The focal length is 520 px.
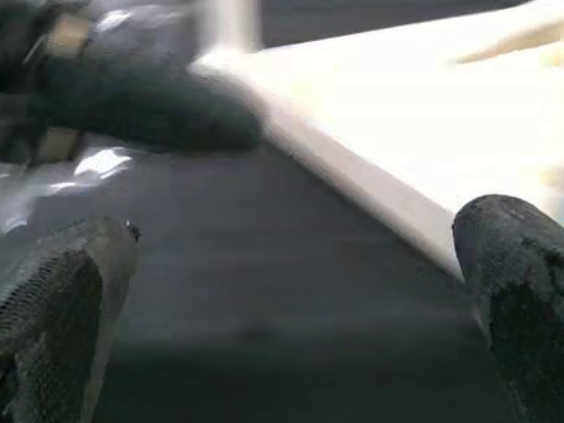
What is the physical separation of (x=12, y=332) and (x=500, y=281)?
0.071 m

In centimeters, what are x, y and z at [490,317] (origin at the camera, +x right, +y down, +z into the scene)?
(3.4, 1.7, 8.9)

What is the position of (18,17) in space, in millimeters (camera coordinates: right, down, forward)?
(-80, -59, 148)

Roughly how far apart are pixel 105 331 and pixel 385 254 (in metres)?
0.232

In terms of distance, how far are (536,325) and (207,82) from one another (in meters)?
0.112

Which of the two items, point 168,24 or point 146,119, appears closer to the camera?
point 146,119

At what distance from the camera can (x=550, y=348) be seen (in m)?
0.072

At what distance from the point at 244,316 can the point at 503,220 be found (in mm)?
193

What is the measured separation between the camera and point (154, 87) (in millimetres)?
149

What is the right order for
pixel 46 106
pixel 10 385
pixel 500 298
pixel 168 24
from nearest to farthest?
pixel 10 385 < pixel 500 298 < pixel 46 106 < pixel 168 24

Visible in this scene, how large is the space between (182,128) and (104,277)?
0.079 meters

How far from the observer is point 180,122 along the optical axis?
0.497 feet

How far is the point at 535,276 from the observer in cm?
7.5

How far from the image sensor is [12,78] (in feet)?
0.489

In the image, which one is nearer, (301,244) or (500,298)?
(500,298)

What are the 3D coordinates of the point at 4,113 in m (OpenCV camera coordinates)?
(-0.083, -0.029, 0.149)

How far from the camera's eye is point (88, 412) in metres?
0.081

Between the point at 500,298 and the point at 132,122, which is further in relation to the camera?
the point at 132,122

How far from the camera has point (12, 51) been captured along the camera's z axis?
5.80 inches

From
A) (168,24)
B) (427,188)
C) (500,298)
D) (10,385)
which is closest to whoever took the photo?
(10,385)

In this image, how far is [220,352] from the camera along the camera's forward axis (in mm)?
254

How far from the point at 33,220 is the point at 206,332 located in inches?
5.75

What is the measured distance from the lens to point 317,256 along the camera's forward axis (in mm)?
299
